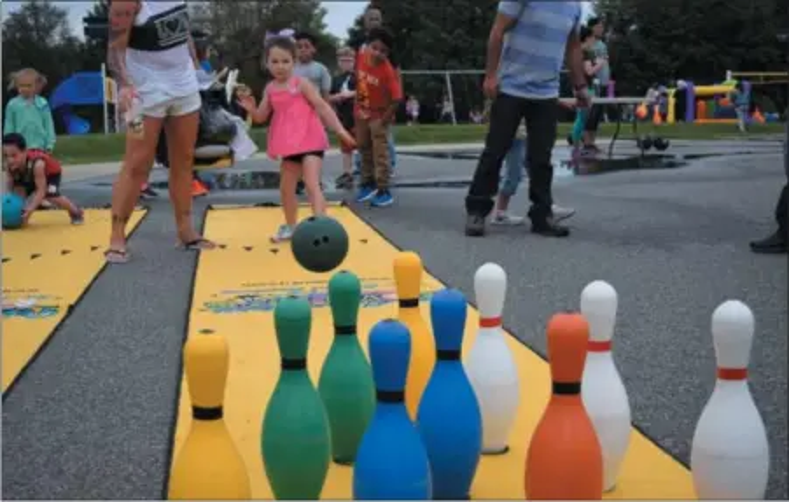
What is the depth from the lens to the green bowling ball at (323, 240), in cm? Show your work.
Edges: (290, 243), (349, 244)
True size across the view: about 15.2 cm
Size in the image = sqrt((349 - 290)^2 + (244 - 243)^2) = 59 px
Focal length: about 1050 px
Distance from the camera = focal length * true size / size in the image = 1050 * 15.2 / 59 = 270.5 cm
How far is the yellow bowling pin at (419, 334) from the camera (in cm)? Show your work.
Edges: (399, 251), (414, 417)
True size across the view: about 38.7 cm
Size in the image = sqrt((414 - 399)^2 + (417 - 251)^2) = 167 px
Distance from the camera = focal length * true size / size in the image = 1050 * 38.7 / 167 = 243.3 cm
